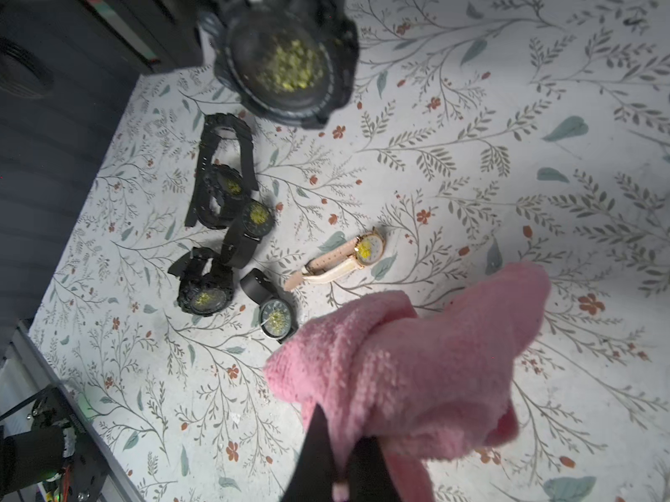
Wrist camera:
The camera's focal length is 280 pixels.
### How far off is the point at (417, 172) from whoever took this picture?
Around 28.2 centimetres

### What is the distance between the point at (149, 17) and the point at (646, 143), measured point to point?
Around 31.8 centimetres

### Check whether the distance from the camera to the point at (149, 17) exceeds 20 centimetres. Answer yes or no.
No

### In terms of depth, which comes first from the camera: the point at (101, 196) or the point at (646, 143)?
The point at (646, 143)

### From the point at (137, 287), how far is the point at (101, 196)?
Around 22.7 centimetres

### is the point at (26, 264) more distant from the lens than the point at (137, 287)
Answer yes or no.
Yes

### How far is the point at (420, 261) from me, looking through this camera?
Around 26.3 centimetres

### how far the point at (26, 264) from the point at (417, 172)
Around 74.4 centimetres

